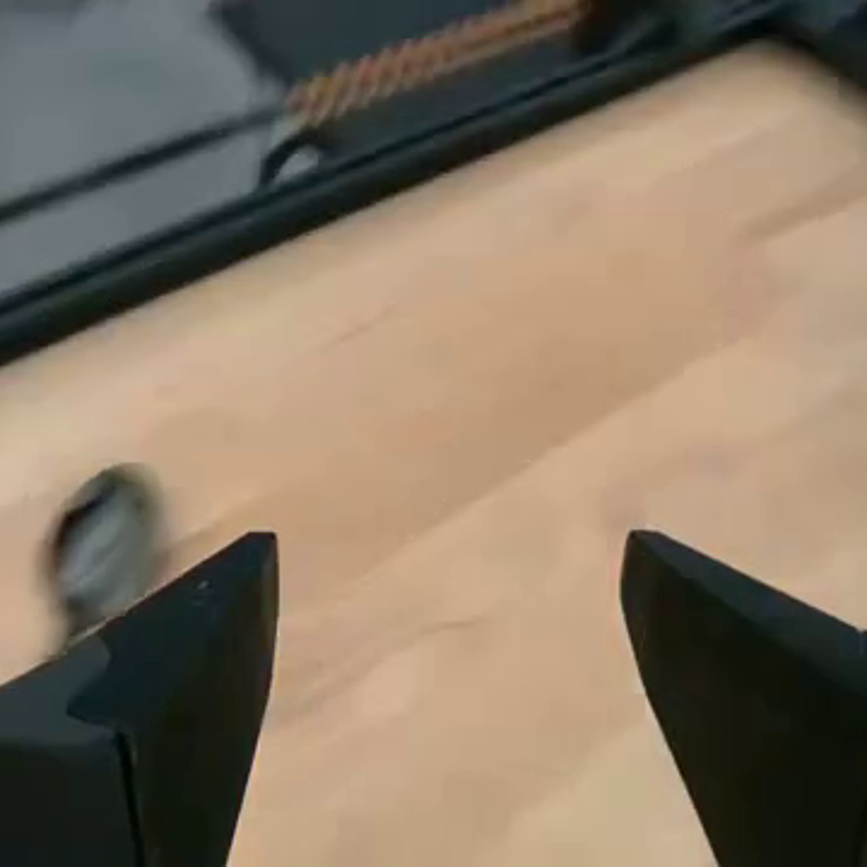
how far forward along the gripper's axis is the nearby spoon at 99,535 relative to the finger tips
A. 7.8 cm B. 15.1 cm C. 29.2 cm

B

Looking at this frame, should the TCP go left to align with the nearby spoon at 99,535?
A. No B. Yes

B

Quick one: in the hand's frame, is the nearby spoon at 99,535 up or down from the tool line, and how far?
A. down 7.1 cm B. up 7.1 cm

A

